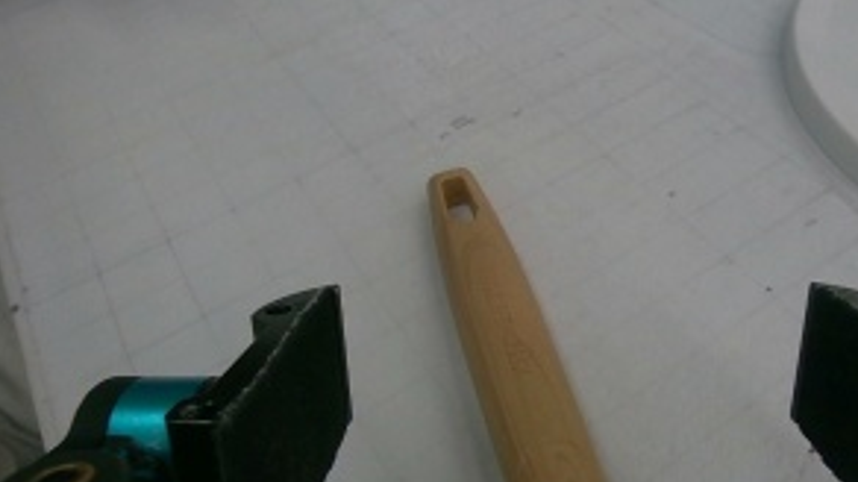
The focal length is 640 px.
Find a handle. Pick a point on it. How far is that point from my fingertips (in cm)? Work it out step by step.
Where the fingertips would meet: at (555, 336), depth ≈ 11.2 cm
Handle: at (545, 454), depth ≈ 14.3 cm
Ahead = object depth - fingertip depth = 14.3 - 11.2 = 3.1 cm
Right of the fingertips ≈ 0.0 cm
Down from the fingertips ≈ 2.8 cm
Straight-line distance = sqrt(ahead^2 + right^2 + down^2) = sqrt(3.1^2 + 0.0^2 + 2.8^2) = 4.2 cm
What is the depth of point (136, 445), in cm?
7.4
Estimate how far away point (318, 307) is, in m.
0.097
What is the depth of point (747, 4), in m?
0.276
